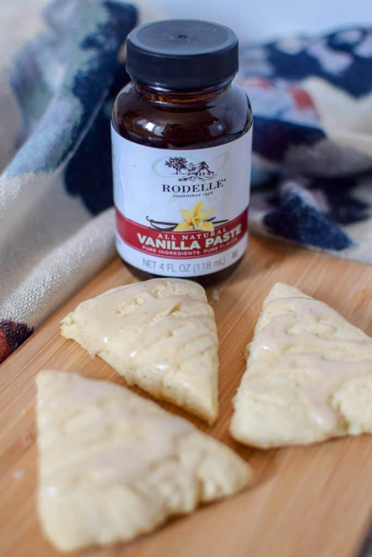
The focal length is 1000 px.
What's the overall length of the black plastic lid @ (182, 54)?
Answer:
3.9 centimeters
Would you mind estimating how wide the white label @ (182, 205) is?
Answer:
5.1 centimeters
Depth comparison between the triangular scone @ (120, 463) and the brown glass jar @ (181, 154): which is farther?
Answer:
The brown glass jar
how long is the brown glass jar @ (181, 154) actually, not in the image
Answer:
9.5 centimeters
Tell me the width of the triangular scone @ (120, 463) in the real world.
Answer:
6.7 centimeters
